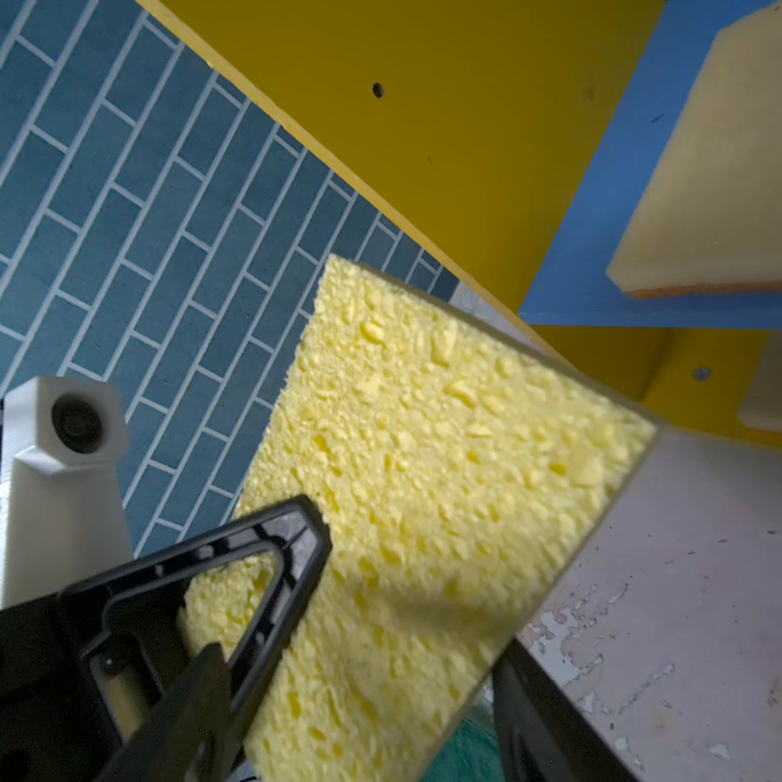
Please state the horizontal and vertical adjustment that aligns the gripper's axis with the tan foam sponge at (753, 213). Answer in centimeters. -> 14 centimeters to the right and 8 centimeters up.
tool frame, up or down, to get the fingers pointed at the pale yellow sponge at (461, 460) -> Up.
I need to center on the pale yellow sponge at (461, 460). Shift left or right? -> Right.
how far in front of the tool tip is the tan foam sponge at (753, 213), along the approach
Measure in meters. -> 0.10 meters.
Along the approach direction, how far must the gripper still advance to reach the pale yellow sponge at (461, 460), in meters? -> 0.01 meters.
